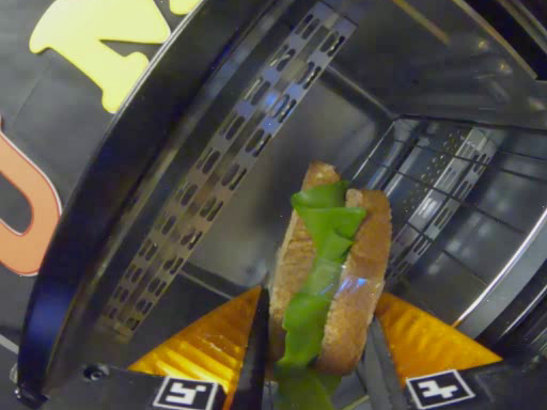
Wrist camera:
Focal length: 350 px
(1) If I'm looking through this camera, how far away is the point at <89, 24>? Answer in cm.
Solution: Maybe 45.9 cm.
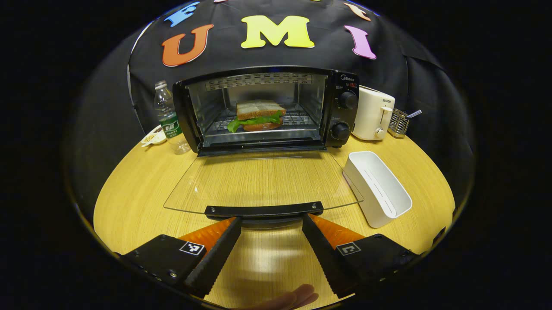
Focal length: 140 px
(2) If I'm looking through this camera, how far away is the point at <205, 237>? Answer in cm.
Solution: Maybe 8.6 cm.
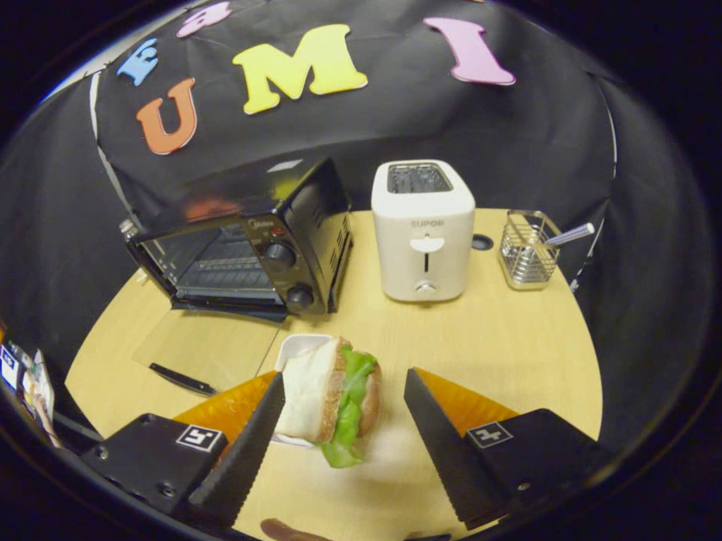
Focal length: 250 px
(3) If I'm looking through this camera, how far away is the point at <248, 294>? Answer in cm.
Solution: Maybe 36.1 cm.
